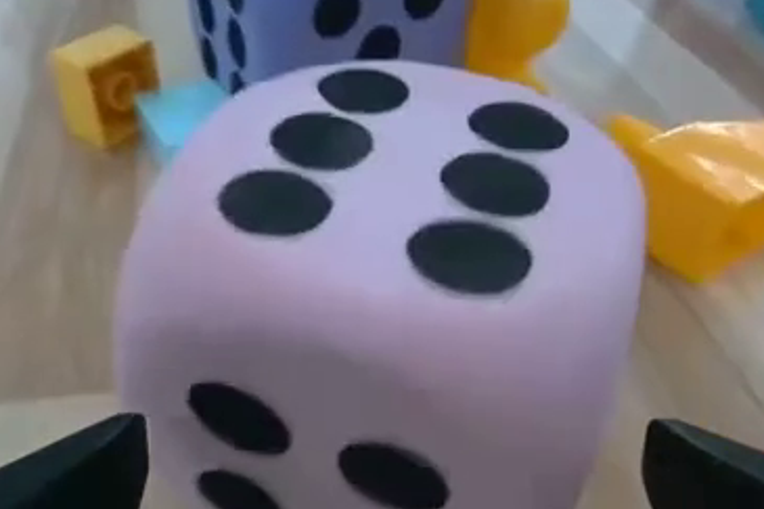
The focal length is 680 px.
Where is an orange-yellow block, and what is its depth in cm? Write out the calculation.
Pixel: (518, 13)
Edge pixels: (472, 15), (566, 21)
Size in pixels = sqrt((566 - 472)^2 + (21 - 15)^2) = 94 px
True size: about 3.2 cm
Depth = focal length * true size / size in pixels = 680 * 3.2 / 94 = 23.1 cm
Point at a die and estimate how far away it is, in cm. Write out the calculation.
Pixel: (384, 260)
Edge pixels: (126, 251), (613, 391)
Size in pixels = sqrt((613 - 126)^2 + (391 - 251)^2) = 507 px
True size: about 7.3 cm
Depth = focal length * true size / size in pixels = 680 * 7.3 / 507 = 9.8 cm
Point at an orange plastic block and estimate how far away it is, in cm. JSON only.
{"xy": [737, 176], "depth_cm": 20.0}
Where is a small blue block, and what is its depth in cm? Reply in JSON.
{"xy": [174, 107], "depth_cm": 24.3}
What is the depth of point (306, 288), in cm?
8.9
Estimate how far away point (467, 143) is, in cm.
11.2
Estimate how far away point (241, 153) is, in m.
0.108
